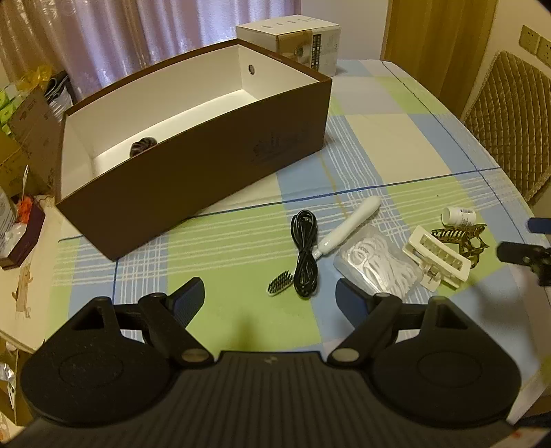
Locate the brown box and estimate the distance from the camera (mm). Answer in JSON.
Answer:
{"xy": [193, 172], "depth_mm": 261}

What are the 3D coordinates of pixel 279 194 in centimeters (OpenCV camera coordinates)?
(1.1, -3.2, 32.7)

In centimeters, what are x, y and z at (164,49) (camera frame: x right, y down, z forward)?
(-57.9, -92.7, 109.4)

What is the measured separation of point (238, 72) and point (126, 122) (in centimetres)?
23.5

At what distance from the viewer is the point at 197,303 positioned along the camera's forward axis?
127 mm

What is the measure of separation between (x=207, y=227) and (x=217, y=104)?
0.28m

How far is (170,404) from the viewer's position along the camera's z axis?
0.135ft

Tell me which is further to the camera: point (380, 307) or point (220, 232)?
point (220, 232)

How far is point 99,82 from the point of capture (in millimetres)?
1087

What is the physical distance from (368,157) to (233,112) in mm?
224

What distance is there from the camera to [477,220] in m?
0.29

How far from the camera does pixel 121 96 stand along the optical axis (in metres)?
0.34

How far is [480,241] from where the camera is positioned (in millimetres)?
267

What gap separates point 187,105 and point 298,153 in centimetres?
25.3

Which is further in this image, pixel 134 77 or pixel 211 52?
pixel 211 52

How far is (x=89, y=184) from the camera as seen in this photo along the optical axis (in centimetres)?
19.0

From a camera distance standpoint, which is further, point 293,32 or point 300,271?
point 293,32

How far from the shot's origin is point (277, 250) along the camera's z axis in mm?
281
